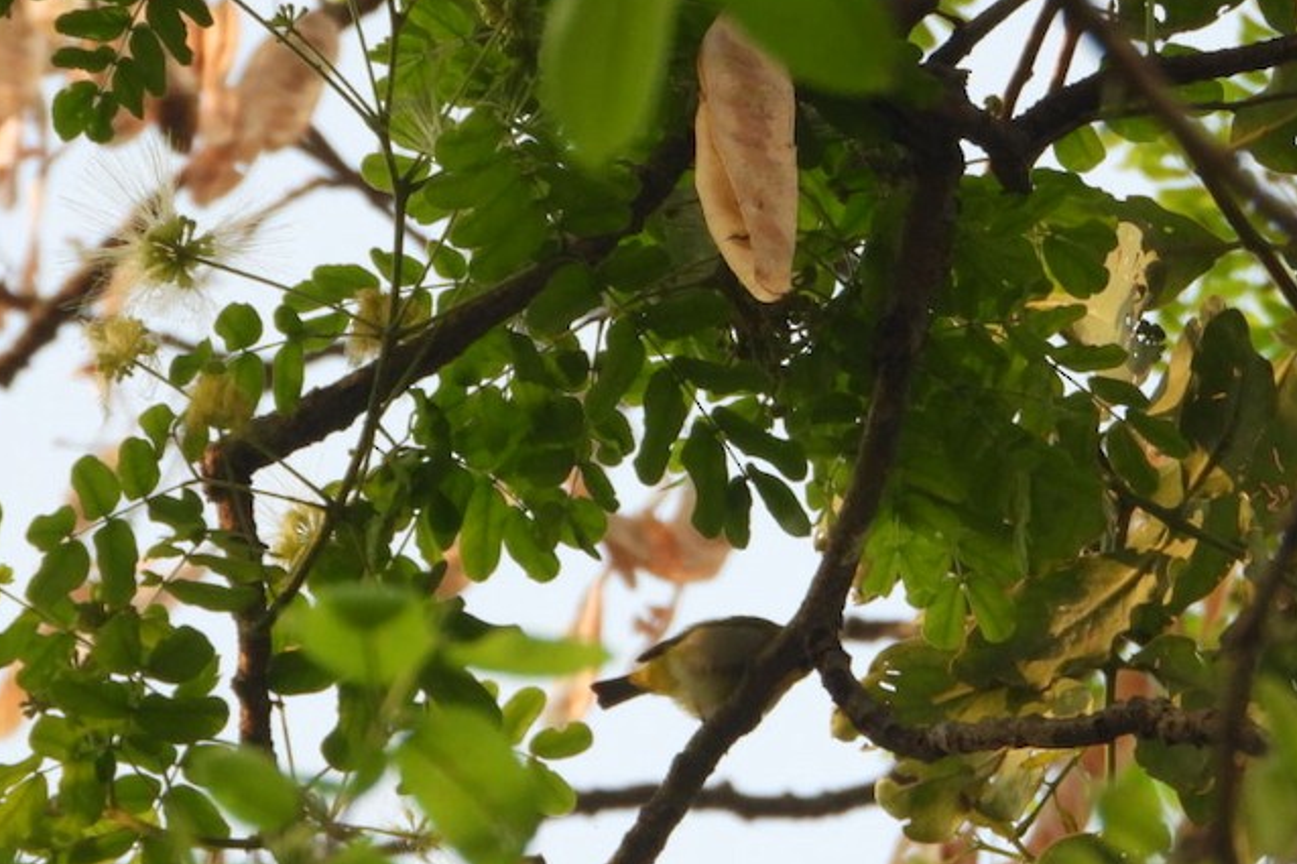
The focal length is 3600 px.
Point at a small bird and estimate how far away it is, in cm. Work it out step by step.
Position in the image: (694, 665)
Endpoints: (598, 700), (777, 633)
Size in the image = sqrt((777 - 598)^2 + (700 - 633)^2) = 191 px
Actual size ≈ 9.8 cm
Depth = focal length * actual size / size in the image = 3600 * 9.8 / 191 = 184.7 cm
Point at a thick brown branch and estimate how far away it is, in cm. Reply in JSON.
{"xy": [1186, 728], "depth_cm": 145.6}
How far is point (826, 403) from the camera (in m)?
1.714
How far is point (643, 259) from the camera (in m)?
1.691
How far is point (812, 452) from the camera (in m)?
1.768
